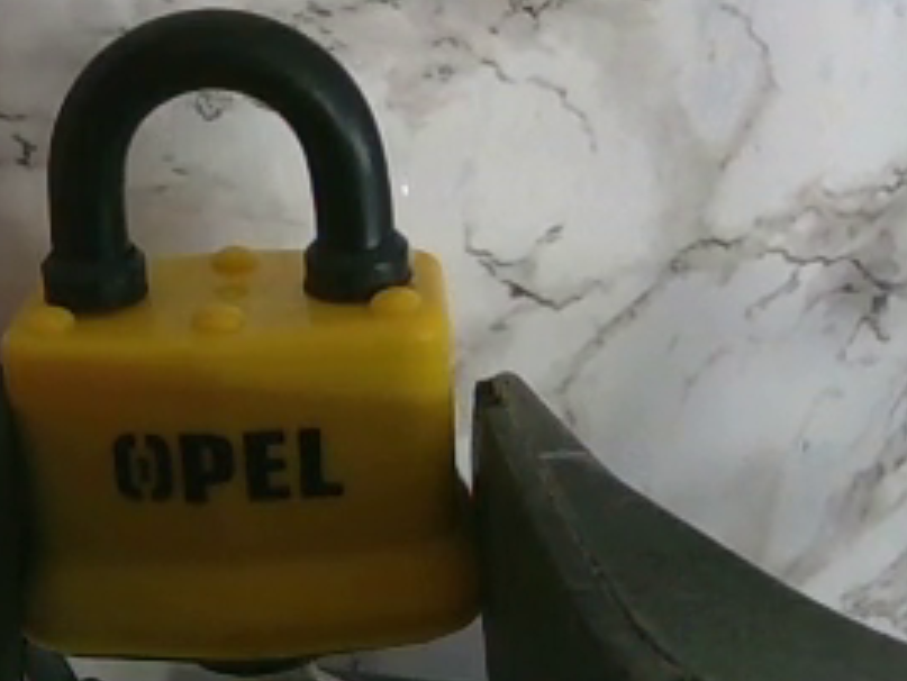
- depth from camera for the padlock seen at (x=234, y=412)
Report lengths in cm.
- 12.3 cm.
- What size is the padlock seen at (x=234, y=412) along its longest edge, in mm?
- 63 mm.
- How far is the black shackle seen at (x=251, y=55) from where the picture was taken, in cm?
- 12.2 cm.
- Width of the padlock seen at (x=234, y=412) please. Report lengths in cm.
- 4.2 cm.
